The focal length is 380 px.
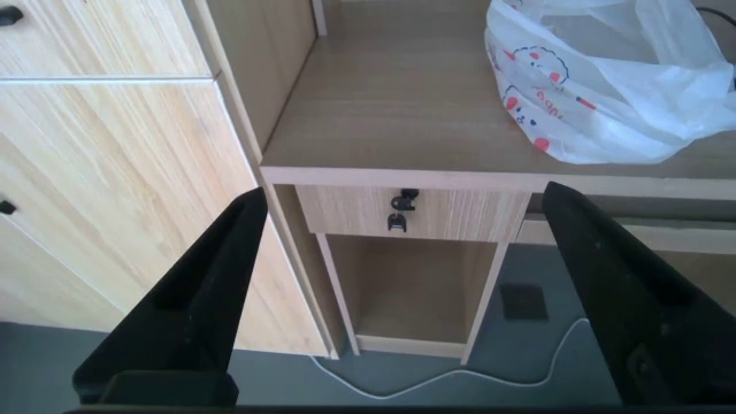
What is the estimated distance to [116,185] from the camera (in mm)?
498

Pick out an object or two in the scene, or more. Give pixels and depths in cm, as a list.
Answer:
- small black drawer handle (400, 207): 47.3 cm

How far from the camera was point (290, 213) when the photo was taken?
54.5 cm

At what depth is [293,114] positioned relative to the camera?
50.2 cm

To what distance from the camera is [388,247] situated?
41.17 inches

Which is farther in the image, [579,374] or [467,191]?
[579,374]

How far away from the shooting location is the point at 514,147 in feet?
1.449

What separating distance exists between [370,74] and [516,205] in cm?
28.0

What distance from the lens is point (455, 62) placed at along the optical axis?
559mm

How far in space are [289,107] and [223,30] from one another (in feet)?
0.549

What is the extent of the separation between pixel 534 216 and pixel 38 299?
105.0cm

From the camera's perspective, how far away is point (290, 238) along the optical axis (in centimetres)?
57.0

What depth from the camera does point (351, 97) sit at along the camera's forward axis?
0.519 metres

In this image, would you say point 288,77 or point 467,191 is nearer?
point 467,191

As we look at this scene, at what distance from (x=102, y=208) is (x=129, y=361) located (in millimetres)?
583

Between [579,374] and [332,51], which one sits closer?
[332,51]

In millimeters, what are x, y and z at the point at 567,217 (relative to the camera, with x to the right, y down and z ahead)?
(61, 1, 116)

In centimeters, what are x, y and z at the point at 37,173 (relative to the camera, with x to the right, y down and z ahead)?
(-44.2, -5.6, 49.4)
